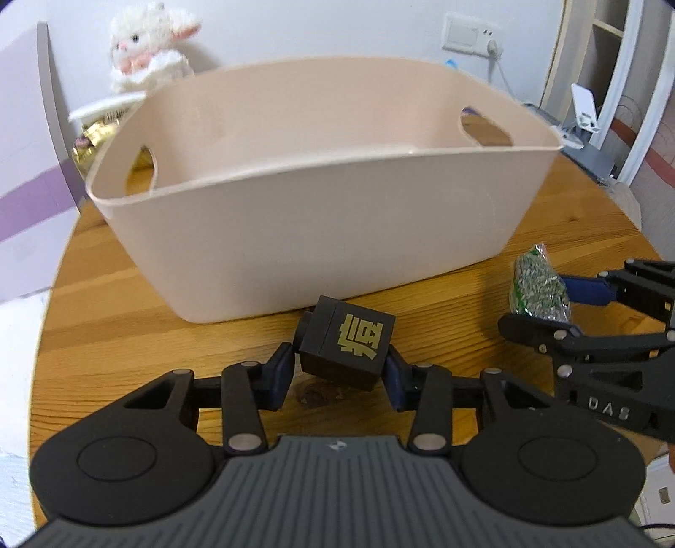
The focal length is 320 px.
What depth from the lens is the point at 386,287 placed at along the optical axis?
0.687 ft

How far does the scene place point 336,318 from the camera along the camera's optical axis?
0.472 feet

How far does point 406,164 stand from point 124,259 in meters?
0.255

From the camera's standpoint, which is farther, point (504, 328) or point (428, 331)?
point (428, 331)

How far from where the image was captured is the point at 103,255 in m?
0.244

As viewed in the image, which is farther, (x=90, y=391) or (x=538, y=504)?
(x=90, y=391)

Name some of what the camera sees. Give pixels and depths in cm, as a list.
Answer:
- wooden table (126,329): 19.7 cm

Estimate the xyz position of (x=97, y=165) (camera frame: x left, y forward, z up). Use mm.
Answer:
(131, 125, 59)

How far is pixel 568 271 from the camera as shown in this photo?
0.802 ft

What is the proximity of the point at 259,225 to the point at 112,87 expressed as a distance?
43.8 centimetres

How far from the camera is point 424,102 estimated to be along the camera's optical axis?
0.296m

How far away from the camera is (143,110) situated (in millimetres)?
191

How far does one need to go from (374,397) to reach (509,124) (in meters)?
0.236

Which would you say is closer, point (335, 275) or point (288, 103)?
point (335, 275)

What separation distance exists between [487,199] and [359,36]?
0.527m

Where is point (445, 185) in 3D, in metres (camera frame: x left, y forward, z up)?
(-0.052, 0.143, 0.043)

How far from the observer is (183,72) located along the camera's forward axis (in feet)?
1.183

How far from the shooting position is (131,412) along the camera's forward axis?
61 mm
